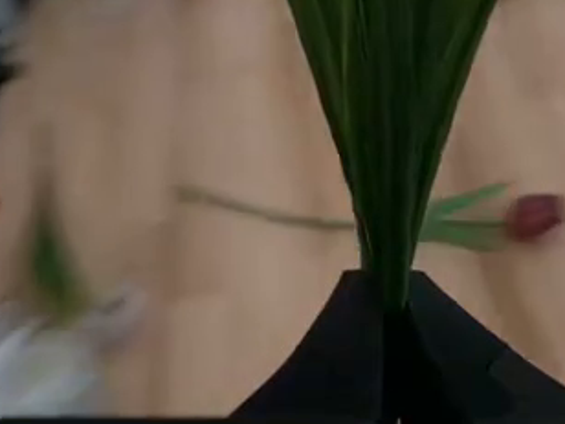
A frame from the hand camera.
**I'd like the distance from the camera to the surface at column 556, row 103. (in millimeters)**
Around 549 mm

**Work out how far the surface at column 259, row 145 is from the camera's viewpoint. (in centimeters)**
Around 57.3 cm

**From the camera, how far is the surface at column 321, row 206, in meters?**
Around 0.521 m

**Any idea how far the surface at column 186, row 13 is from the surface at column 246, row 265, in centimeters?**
Around 36.5 cm

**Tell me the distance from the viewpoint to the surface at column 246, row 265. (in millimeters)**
Around 497 mm

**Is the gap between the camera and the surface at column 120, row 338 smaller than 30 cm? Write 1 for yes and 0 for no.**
0

